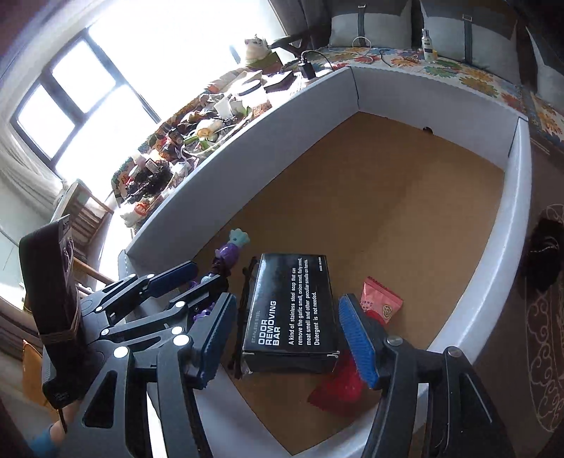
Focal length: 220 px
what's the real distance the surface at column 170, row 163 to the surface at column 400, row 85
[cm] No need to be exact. 64cm
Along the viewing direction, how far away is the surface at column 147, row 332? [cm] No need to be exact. 11cm
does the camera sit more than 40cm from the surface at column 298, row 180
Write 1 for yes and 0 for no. 0
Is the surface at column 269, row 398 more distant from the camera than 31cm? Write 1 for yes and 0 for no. 0
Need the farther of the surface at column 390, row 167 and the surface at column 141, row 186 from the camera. the surface at column 141, row 186
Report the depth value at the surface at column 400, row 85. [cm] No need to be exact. 23cm
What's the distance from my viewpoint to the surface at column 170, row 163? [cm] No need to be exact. 58cm
